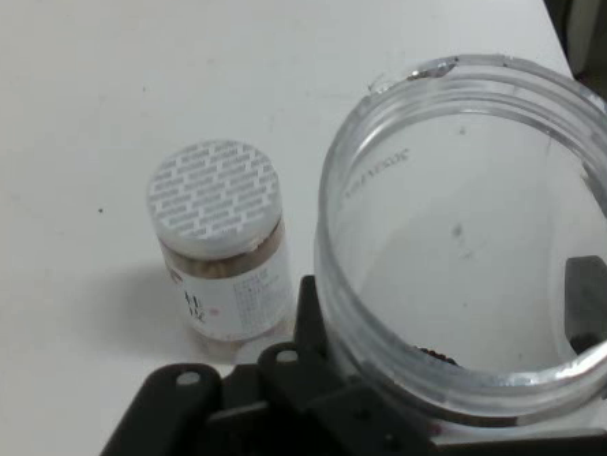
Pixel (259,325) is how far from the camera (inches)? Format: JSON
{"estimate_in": 17.3}

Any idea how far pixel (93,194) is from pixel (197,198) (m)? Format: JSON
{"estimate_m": 0.186}

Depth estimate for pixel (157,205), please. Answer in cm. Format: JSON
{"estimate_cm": 38.8}

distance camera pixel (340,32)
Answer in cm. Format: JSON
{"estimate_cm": 64.5}

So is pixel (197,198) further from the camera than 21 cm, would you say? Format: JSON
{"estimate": true}

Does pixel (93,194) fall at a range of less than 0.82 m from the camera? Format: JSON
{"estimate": true}

